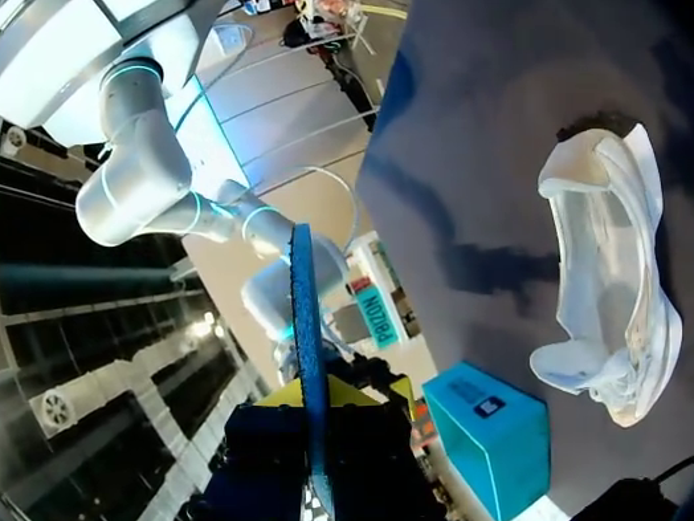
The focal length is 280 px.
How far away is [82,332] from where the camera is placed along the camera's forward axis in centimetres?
280.5

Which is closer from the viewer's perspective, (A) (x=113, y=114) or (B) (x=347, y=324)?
(A) (x=113, y=114)

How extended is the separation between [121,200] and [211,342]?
272.98 inches

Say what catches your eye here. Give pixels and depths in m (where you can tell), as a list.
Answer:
- sneaker [607, 277]
- insole [303, 317]
- shoebox [494, 439]: 0.356 m

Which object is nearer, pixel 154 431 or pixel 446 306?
pixel 446 306

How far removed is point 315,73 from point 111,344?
4.960 metres

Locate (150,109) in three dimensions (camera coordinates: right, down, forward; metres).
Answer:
(-0.286, -0.232, 0.296)

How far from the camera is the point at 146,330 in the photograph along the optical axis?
14.022 ft

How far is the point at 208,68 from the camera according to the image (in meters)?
1.986

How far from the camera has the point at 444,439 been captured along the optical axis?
0.682 metres

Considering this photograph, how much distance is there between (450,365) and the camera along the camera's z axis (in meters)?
0.819

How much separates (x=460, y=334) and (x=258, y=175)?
190.6 cm

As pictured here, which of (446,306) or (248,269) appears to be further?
(248,269)

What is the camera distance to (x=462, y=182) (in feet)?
1.324

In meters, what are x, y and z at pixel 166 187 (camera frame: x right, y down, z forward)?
(-0.231, -0.097, 0.299)

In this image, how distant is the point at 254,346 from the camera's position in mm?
2179

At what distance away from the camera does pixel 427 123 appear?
1.348 ft

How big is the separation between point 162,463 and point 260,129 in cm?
516.9
